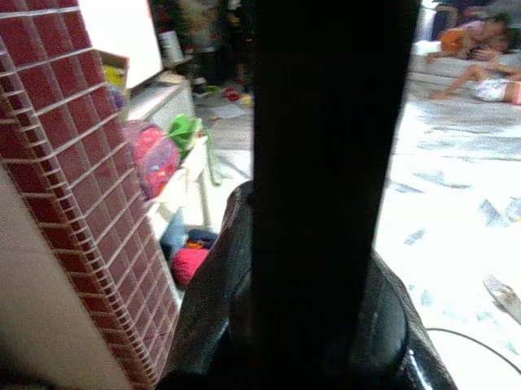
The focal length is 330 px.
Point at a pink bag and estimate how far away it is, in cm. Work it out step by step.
Location: (156, 153)
Edges: (143, 121), (165, 184)
Span in pixels = √((165 − 143)² + (184 − 121)²) = 67 px
Actual span ≈ 17.6 cm
Distance = focal length × actual span ÷ span in pixels = 330 × 17.6 ÷ 67 = 86.7 cm
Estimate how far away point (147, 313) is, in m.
0.66
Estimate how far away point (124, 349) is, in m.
0.64
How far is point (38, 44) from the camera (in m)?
0.40
